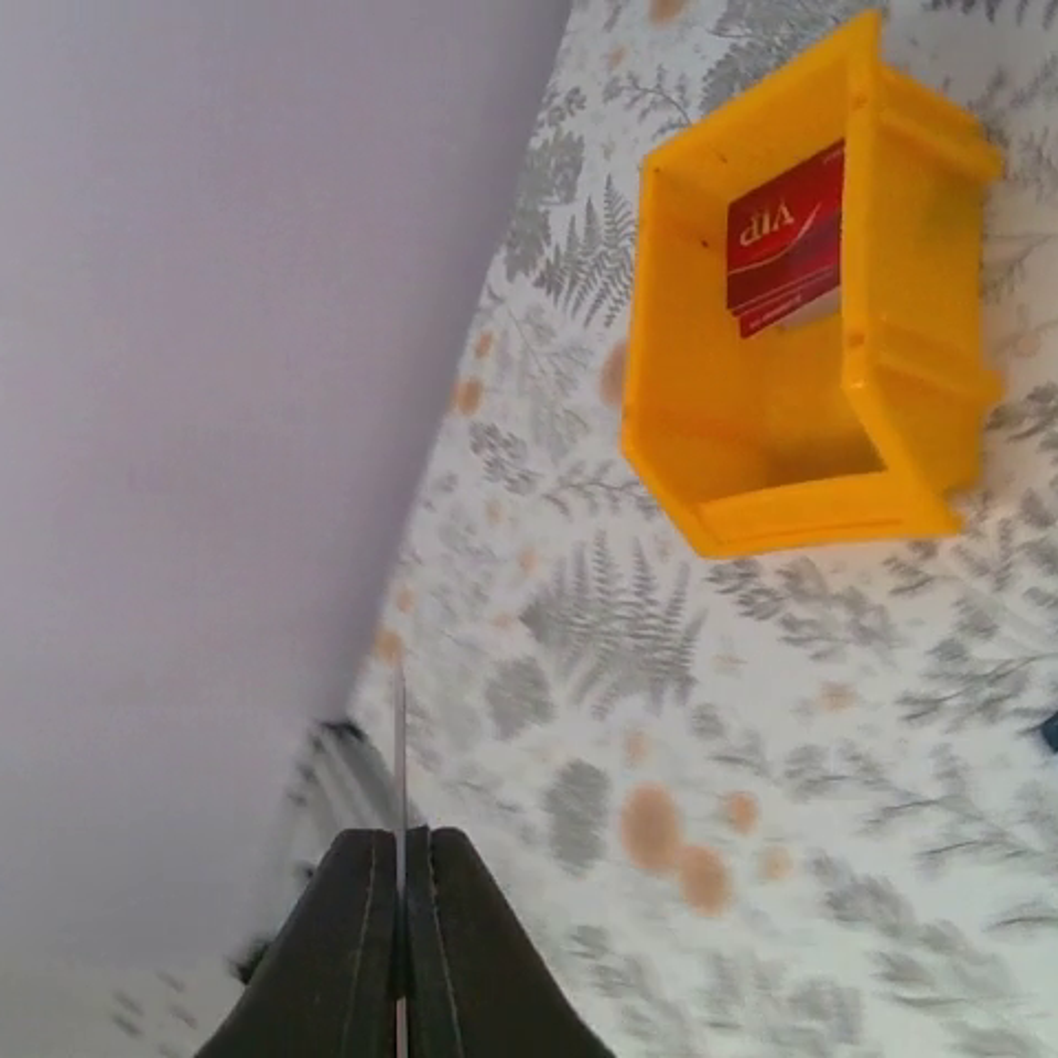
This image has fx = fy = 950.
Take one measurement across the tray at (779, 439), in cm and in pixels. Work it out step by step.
Physical span ≈ 13.1 cm
Edge pixels: (635, 283), (978, 287)
Span in pixels = √((978 - 635)² + (287 - 283)²) = 343 px
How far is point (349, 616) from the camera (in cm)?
81.1
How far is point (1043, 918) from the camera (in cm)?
29.8
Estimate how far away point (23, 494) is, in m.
0.679
